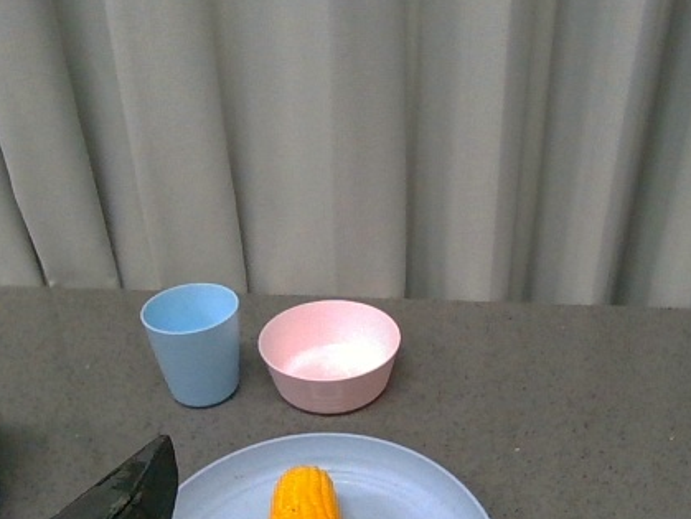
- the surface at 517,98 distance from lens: 60.9 centimeters
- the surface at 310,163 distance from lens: 64.4 centimeters
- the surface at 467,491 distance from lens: 40.9 centimeters
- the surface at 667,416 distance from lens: 51.6 centimeters
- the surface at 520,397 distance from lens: 54.4 centimeters
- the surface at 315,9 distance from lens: 57.1 centimeters
